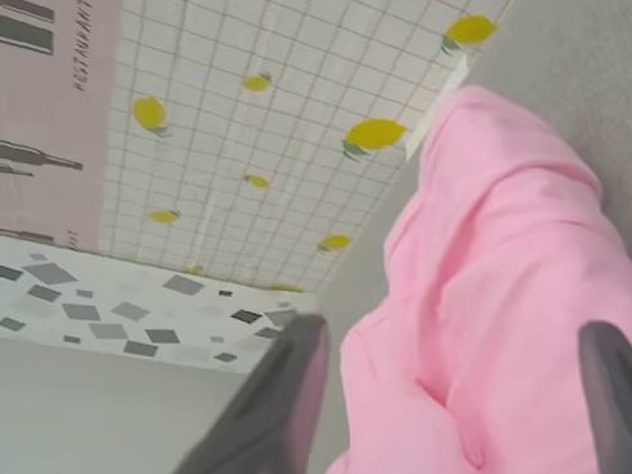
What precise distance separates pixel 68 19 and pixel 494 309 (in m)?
0.925

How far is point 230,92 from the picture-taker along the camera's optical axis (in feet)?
3.436

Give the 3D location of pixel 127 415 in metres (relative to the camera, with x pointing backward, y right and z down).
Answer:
(-2.264, -0.622, 0.609)

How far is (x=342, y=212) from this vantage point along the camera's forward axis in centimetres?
128.9

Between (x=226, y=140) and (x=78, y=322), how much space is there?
2.691 feet

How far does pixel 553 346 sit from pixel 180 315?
1563 millimetres

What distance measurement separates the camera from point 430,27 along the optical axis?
35.90 inches

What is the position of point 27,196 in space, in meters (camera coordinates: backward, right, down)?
(-1.304, -0.526, -0.072)

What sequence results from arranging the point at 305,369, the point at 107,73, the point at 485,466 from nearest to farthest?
the point at 305,369
the point at 485,466
the point at 107,73

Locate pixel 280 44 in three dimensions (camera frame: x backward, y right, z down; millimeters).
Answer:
(-962, -45, -278)

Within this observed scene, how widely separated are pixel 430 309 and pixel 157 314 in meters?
1.522

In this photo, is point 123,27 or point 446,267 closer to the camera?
point 446,267

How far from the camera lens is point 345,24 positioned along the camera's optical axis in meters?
0.924

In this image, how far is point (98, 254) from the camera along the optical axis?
145.3cm

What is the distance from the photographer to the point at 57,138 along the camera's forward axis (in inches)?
45.83

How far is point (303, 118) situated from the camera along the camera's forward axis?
1.082 metres

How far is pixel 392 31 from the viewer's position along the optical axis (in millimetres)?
926

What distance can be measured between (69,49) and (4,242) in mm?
592

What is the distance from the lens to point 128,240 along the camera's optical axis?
140.2 cm

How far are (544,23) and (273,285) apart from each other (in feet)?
4.165

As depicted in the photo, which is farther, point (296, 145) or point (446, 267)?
point (296, 145)

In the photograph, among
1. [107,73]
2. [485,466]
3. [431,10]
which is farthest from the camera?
[107,73]
